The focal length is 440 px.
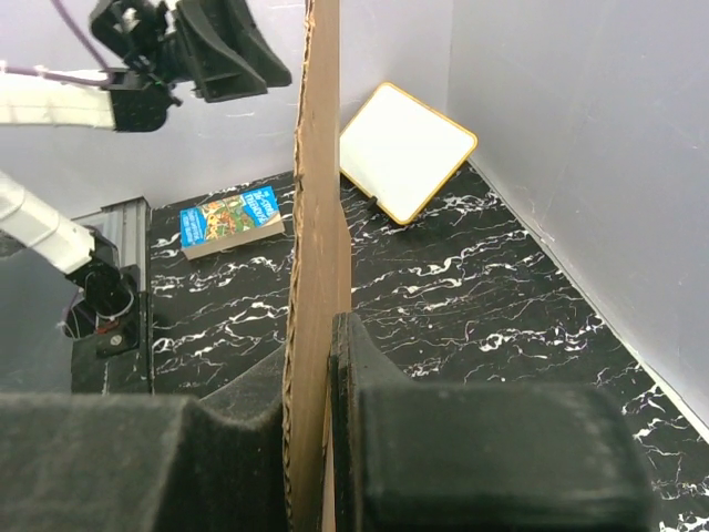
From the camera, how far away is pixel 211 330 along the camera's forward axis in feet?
2.418

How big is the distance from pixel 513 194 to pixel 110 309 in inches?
30.72

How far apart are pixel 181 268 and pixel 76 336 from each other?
20.9 cm

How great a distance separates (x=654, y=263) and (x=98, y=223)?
104.5 centimetres

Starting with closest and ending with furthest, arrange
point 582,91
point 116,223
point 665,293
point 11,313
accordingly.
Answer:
point 665,293, point 582,91, point 11,313, point 116,223

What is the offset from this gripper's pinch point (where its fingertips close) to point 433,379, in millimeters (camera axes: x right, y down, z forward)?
(124, 145, 495)

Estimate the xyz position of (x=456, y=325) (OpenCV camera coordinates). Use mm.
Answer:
(163, 89, 702)

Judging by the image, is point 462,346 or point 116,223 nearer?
point 462,346

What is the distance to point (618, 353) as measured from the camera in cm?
64.4

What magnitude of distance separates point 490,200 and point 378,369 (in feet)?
2.794

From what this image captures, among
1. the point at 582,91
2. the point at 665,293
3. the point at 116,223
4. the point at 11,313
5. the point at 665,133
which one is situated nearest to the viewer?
the point at 665,133

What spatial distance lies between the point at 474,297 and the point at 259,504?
2.308 ft

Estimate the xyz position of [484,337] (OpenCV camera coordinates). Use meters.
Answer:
(0.203, 0.105, 0.682)

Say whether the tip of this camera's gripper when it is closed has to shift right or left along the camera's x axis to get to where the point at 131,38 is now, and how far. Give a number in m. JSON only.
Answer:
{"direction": "left", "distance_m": 0.239}

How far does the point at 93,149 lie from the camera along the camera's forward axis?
34.30 inches

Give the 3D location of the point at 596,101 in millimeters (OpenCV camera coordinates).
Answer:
(344, -240, 615)

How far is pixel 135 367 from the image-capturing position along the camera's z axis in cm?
70.5

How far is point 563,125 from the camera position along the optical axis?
691mm

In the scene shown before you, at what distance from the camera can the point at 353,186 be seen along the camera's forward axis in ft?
3.104

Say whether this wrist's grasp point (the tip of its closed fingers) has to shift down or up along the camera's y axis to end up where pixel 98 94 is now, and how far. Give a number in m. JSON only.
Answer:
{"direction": "up", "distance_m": 0.224}

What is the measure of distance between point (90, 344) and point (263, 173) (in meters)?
0.511

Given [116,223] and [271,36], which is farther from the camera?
[116,223]

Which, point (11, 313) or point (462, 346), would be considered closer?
point (462, 346)

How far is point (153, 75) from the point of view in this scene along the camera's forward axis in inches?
19.95

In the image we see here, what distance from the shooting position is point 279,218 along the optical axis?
0.859 m

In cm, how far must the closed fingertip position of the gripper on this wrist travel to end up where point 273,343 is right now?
58.5

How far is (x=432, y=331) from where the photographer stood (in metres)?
0.696
